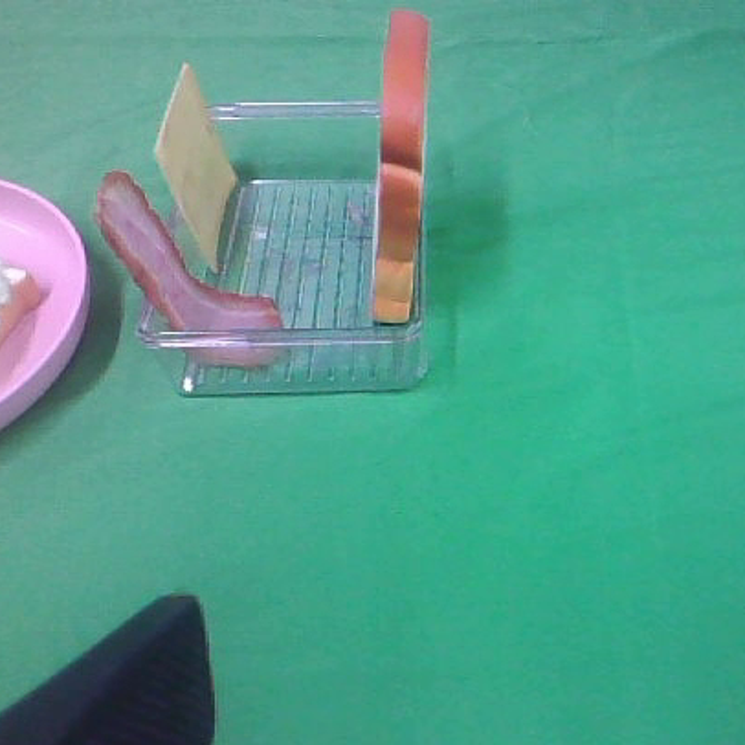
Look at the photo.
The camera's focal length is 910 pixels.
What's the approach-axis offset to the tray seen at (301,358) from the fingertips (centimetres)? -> approx. 32.4 centimetres
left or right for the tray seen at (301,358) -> left
